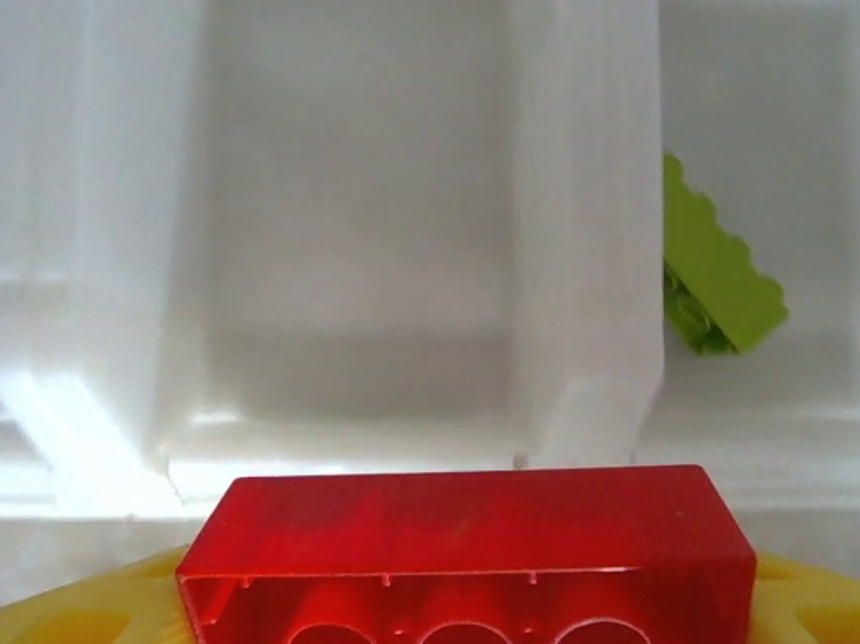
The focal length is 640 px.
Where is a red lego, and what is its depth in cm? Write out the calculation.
Pixel: (508, 593)
Edges: (180, 590), (751, 590)
Span in pixels = 751 - 180 = 571 px
True span ≈ 6.6 cm
Depth = focal length · true span / span in pixels = 640 · 6.6 / 571 = 7.4 cm
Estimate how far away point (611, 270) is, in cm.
13.6
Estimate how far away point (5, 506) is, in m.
0.173
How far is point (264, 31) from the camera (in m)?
0.211
